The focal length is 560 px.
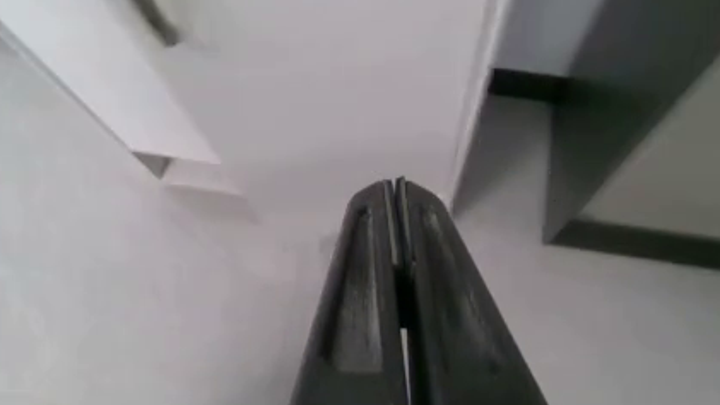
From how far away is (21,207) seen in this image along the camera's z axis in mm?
963

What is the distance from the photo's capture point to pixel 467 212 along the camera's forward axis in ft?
3.261

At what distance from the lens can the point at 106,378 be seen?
870 millimetres

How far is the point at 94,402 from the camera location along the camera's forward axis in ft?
2.826

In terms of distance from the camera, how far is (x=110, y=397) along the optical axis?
2.826ft

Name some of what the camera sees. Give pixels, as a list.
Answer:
- ajar door (325,43)
